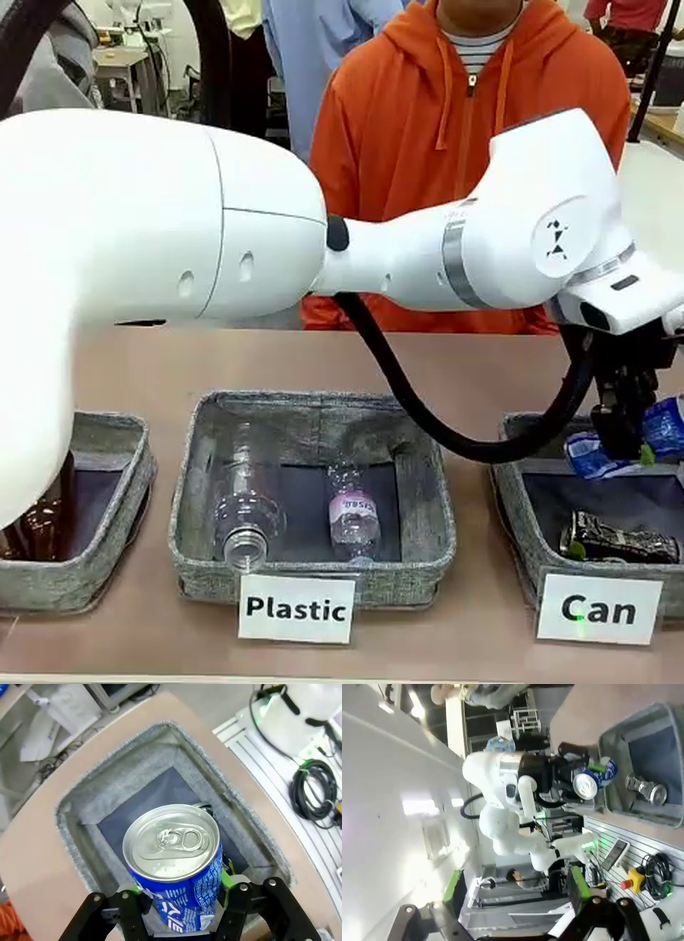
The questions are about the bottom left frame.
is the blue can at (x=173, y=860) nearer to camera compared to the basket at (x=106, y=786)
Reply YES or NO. YES
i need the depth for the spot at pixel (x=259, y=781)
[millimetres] 430 millimetres
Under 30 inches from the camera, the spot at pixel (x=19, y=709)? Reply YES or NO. NO
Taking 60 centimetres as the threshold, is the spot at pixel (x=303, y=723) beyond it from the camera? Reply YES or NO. NO
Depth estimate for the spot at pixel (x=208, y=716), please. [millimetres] 1214 millimetres
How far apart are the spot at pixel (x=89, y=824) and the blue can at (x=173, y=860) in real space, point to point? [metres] 0.249 metres
